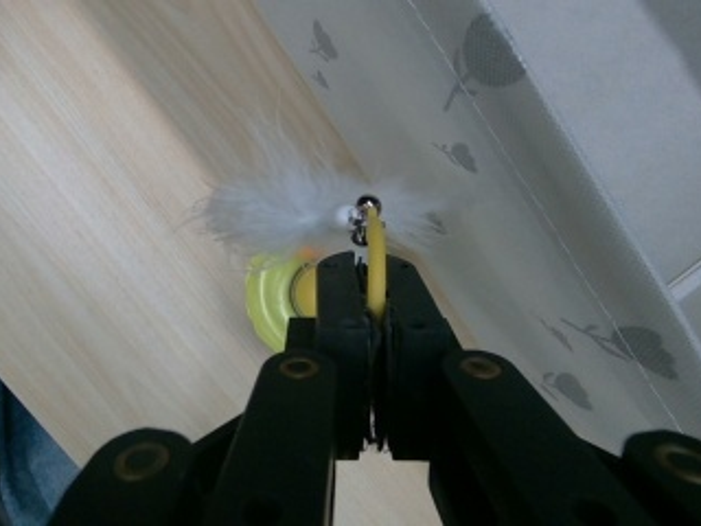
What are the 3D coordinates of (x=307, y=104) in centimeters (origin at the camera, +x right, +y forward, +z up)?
(-2.8, 30.1, 10.1)

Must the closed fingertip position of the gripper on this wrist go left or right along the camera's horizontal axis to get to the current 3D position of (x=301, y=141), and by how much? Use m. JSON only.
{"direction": "left", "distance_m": 0.033}

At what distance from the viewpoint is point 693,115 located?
333 mm

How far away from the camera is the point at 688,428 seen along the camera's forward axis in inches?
5.86

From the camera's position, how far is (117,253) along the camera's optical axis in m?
0.291

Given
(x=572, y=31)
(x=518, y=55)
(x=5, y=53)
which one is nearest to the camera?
(x=518, y=55)

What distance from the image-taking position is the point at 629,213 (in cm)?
33.5

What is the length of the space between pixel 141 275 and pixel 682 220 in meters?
0.364

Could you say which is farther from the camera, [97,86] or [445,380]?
[97,86]

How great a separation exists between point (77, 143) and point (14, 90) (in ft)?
0.159

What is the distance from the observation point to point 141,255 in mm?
294

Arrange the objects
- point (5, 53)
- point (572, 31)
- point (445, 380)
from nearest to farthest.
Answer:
1. point (445, 380)
2. point (5, 53)
3. point (572, 31)

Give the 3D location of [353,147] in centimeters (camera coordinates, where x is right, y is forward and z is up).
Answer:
(0.2, 29.3, 7.1)

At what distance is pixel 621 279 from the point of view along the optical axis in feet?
0.435

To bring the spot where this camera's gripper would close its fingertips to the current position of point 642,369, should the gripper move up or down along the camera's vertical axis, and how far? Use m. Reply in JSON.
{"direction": "down", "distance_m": 0.026}

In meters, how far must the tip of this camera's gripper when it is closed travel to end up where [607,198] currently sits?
0.065

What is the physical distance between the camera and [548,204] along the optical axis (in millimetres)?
138

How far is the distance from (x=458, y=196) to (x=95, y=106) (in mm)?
231

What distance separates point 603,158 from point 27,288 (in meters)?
0.383

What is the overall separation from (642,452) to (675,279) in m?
0.340

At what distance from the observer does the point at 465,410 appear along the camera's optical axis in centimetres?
6.4

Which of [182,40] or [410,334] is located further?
[182,40]

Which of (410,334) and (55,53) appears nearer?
(410,334)

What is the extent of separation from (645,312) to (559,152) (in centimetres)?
5.1

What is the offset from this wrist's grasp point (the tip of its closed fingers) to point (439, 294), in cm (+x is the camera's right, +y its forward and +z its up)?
(5.7, 20.8, -1.5)

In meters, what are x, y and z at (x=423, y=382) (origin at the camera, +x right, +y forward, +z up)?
(0.012, 0.081, -0.020)

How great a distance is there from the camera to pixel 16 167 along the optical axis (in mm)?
278
